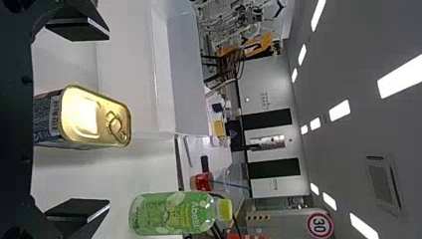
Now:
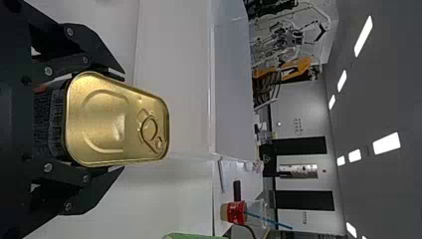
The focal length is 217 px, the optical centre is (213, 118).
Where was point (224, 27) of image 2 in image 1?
[175, 21]
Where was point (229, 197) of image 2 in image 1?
[197, 170]
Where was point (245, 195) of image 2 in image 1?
[213, 168]
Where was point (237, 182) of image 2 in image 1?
[204, 157]
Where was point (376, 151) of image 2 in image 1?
[332, 118]
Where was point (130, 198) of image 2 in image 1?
[108, 169]
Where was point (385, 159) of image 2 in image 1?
[340, 124]
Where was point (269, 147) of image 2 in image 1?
[235, 123]
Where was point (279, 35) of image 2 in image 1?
[239, 12]
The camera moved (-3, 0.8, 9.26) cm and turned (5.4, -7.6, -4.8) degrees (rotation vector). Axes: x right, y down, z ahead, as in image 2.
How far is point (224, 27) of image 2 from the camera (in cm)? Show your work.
In image 1: (175, 21)
Lens distortion: small
Without the rotation = (175, 21) rotated by (-5.4, 7.6, 4.8) degrees = (212, 44)
Shift in y = 44 - 27 = 17 px
Pixels from centre = 44 - 118 = -74 px
Depth = (focal length * move down - pixels from centre * move ahead) / shift = (217 * 0.8 - (-74) * 9.26) / 17 = (173.6 - (-685.24)) / 17 = 858.84 / 17 = 50.5 cm
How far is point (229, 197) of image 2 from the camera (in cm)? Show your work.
In image 1: (197, 170)
Lens distortion: small
Without the rotation = (197, 170) rotated by (-5.4, 7.6, 4.8) degrees = (220, 192)
Shift in x = 220 - 229 = -9 px, too small to triangulate
Depth by eye ~ 88.2 cm
